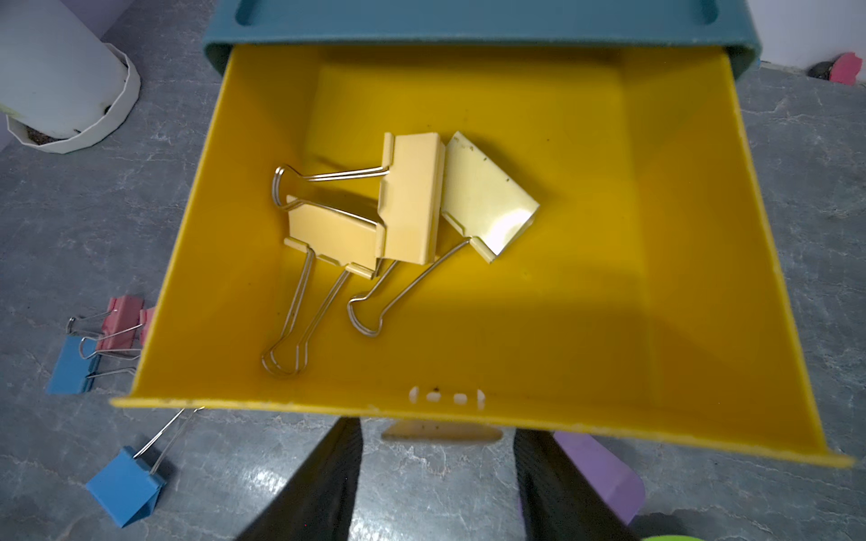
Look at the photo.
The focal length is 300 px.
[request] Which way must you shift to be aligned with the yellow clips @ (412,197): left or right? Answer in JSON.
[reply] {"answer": "left"}
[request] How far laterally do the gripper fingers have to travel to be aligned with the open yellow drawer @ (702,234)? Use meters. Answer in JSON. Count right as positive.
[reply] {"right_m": 0.094}
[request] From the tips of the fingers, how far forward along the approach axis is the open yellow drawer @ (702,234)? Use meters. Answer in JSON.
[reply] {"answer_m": 0.039}
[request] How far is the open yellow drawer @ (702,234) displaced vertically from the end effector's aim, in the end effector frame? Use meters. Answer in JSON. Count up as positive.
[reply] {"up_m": 0.048}
